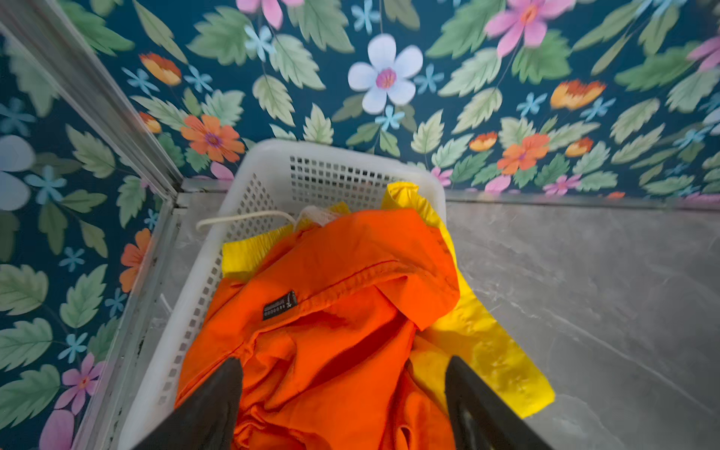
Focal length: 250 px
Range to the aluminium frame post at (x=98, y=101)?
[a] 45.1 centimetres
[b] 31.1 centimetres
-> b
Which has the larger distance to the camera, pixel (x=588, y=206) or pixel (x=629, y=109)?
[a] pixel (x=588, y=206)
[b] pixel (x=629, y=109)
-> a
Can you tell me which is farther away, the orange shorts at (x=342, y=280) or pixel (x=608, y=47)?
[a] pixel (x=608, y=47)
[b] the orange shorts at (x=342, y=280)
-> a
quick q: the yellow shorts at (x=486, y=351) under 36 centimetres from the cam?
[a] Yes
[b] No
-> a
Depth to pixel (x=258, y=41), please.
[a] 16.3 centimetres
[b] 27.1 centimetres
[c] 45.1 centimetres
-> b
